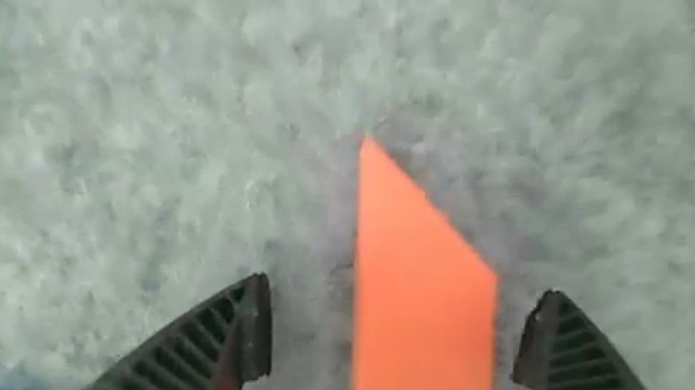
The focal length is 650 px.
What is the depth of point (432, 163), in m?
0.126
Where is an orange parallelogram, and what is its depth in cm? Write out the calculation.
Location: (425, 285)
Opposite edges: (354, 331), (492, 334)
Apparent size = √((492 - 354)² + (334 - 331)²) = 138 px
Real size ≈ 2.6 cm
Distance = focal length · real size / apparent size = 650 · 2.6 / 138 = 12.2 cm
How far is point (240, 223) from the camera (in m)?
0.122
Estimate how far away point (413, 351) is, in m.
0.117
